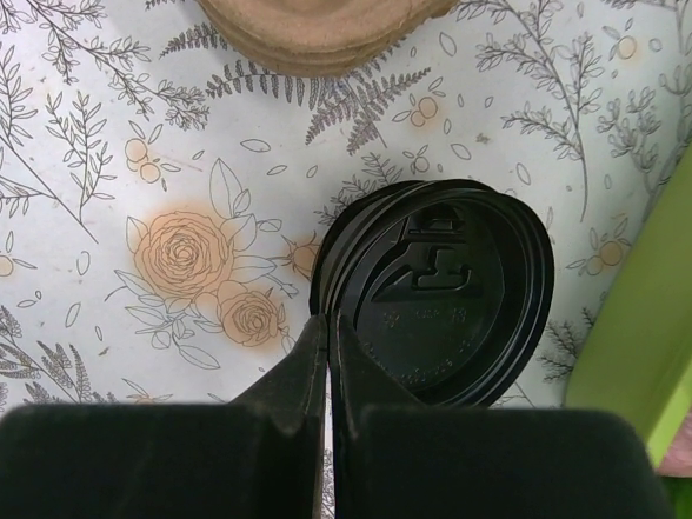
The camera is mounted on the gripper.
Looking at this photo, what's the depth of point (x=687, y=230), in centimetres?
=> 18.7
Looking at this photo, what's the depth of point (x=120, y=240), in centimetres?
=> 19.7
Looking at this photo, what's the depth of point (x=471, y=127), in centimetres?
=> 20.7
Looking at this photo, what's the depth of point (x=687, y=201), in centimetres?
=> 19.5
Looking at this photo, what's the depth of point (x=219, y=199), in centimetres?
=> 19.9
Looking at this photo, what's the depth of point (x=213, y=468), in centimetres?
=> 3.1
